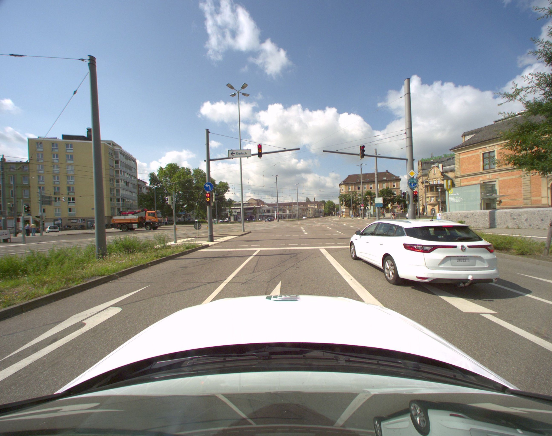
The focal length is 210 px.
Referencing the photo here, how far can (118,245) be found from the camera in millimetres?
8916

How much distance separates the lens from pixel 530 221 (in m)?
14.1

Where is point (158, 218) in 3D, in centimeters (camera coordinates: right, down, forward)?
(-2174, 40, 3696)

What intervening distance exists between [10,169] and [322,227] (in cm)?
7546

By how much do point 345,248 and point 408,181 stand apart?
8.29 meters

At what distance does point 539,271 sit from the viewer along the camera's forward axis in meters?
5.44

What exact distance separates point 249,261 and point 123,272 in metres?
3.56

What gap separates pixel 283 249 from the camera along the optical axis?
9.83m

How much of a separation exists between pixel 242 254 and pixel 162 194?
210 feet

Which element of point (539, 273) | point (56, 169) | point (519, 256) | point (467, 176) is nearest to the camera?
point (539, 273)

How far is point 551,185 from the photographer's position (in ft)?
77.5

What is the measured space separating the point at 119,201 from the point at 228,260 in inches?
2700

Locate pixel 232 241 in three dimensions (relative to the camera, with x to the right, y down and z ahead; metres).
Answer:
(-3.18, 1.60, 13.72)

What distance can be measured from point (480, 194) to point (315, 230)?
18.5 metres

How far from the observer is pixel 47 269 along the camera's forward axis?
5758 millimetres

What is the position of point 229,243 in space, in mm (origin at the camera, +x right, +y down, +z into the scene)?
(-2992, 1604, 12365)

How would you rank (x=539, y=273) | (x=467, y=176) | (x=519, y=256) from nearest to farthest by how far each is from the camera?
(x=539, y=273)
(x=519, y=256)
(x=467, y=176)

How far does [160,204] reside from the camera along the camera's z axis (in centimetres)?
6147

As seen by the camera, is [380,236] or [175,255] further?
[175,255]

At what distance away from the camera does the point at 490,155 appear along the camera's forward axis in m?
7.73

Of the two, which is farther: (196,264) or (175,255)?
(175,255)

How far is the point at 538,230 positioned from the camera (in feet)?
42.1

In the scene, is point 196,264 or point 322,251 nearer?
point 196,264
